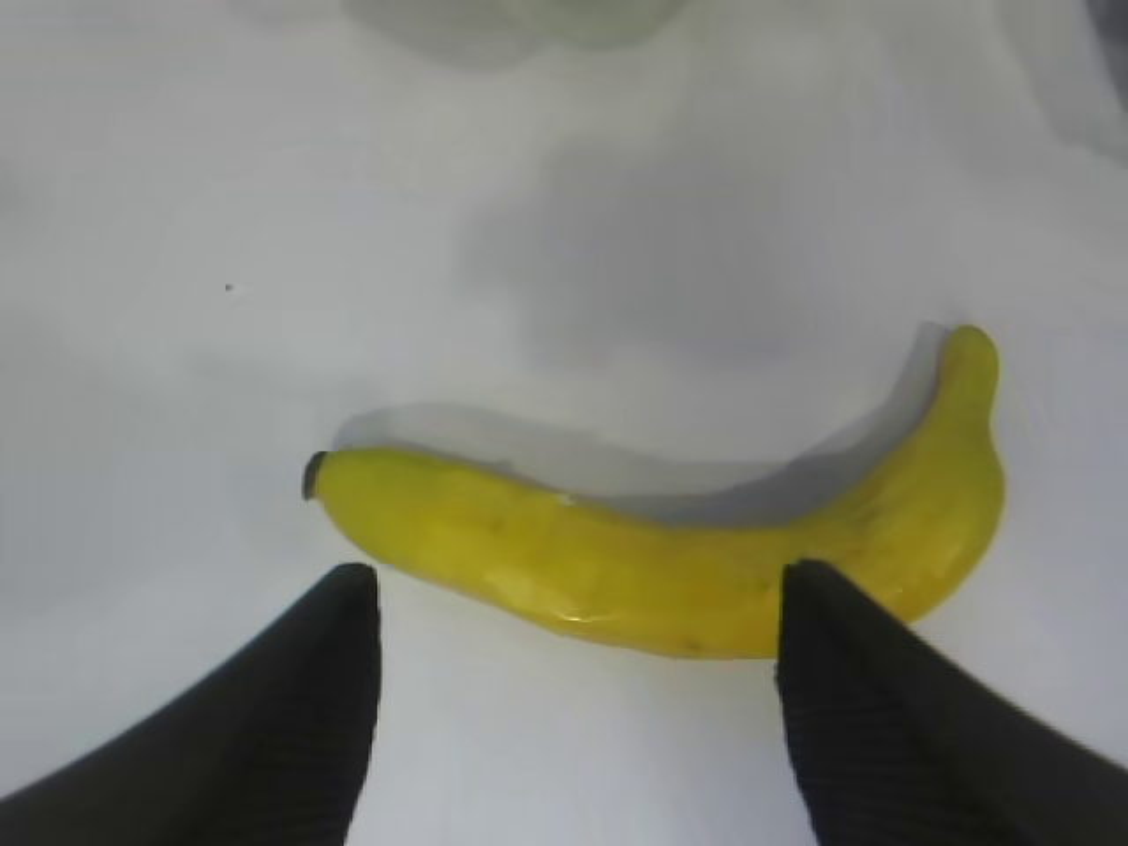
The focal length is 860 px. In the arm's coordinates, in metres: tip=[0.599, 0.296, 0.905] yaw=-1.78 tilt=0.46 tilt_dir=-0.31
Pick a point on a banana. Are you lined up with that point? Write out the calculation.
Banana: at (670, 564)
Where the gripper would land: (556, 554)
Error right in the image ~ 0.028 m
Error up in the image ~ -0.002 m
Image right, in the arm's axes = (cos(yaw), sin(yaw)) = (cos(-1.78), sin(-1.78)) = (-0.208, -0.978)
Image up, in the arm's axes = (-sin(yaw), cos(yaw)) = (0.978, -0.208)
Move = error right * image right + error up * image up = 0.028 * (-0.208, -0.978) + (-0.002) * (0.978, -0.208) = (-0.008, -0.027) m
Target = tip + move = (0.599, 0.296) + (-0.008, -0.027) = (0.591, 0.269) m
Length of the move = sqrt((-0.008)**2 + (-0.027)**2) = 0.028 m
Lined up (within 0.02 m)? 0.028 >= 0.02, so no
